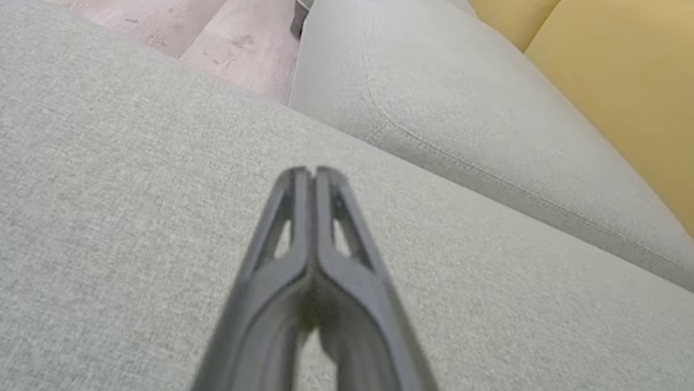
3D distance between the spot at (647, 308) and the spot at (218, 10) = 151.1 centimetres
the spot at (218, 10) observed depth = 165.3 centimetres
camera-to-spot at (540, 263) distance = 39.9 centimetres
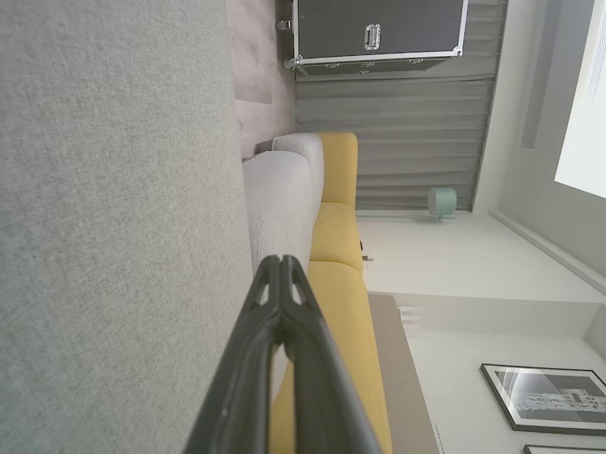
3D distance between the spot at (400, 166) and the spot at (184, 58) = 368.3 centimetres
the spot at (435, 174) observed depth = 366.4 centimetres
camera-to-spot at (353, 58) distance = 230.6 centimetres
